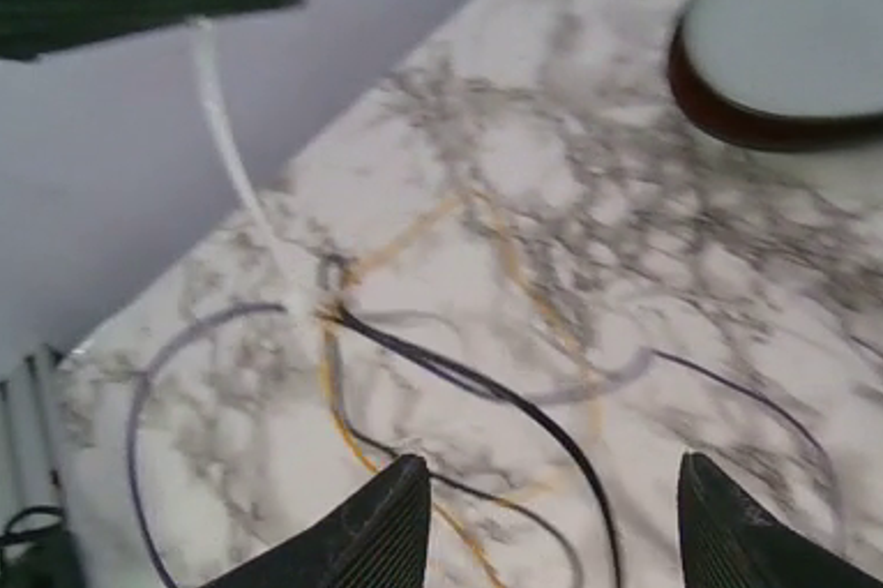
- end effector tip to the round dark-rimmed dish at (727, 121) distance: 35.3 centimetres
